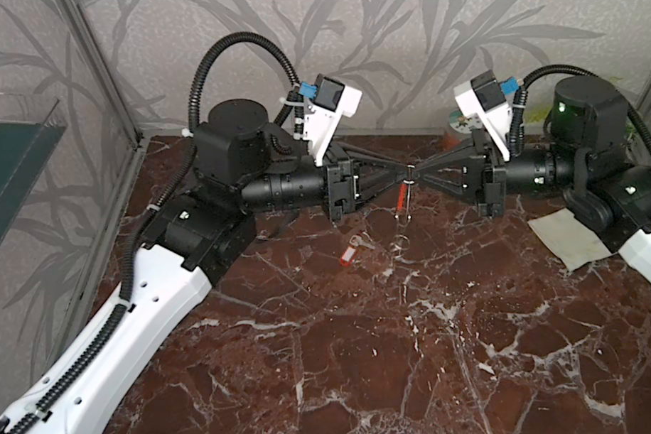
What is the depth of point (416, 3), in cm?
103.6
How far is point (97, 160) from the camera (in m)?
1.14
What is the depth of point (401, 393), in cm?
86.0
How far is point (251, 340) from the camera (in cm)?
91.7
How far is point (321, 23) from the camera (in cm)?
106.5
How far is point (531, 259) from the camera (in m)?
1.02
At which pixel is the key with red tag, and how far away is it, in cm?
(355, 242), 105.0 cm
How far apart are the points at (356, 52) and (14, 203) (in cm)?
69.3
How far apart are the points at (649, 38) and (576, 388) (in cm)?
72.5
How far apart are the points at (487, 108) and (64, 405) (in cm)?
46.4
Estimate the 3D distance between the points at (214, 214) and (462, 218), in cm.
68.8
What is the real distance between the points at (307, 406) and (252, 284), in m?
0.25
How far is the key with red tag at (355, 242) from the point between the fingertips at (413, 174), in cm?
46.3
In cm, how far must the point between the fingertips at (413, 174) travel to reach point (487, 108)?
11.7
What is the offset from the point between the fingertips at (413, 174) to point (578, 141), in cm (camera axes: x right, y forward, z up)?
16.3, -7.5, 3.3
